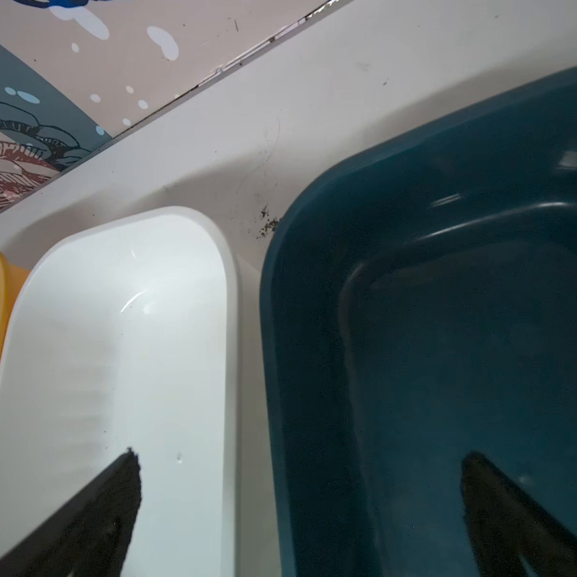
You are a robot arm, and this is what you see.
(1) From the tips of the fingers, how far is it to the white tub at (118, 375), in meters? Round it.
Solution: around 0.19 m
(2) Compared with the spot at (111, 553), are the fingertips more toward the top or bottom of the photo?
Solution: top
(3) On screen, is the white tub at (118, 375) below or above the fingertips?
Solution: above
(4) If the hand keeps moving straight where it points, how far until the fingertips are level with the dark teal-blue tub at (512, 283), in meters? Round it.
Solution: around 0.07 m
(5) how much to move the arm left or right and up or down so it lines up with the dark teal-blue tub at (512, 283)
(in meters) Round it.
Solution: 0.10 m right, 0.02 m up
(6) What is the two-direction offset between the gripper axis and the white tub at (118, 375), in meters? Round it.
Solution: 0.13 m left, 0.07 m down
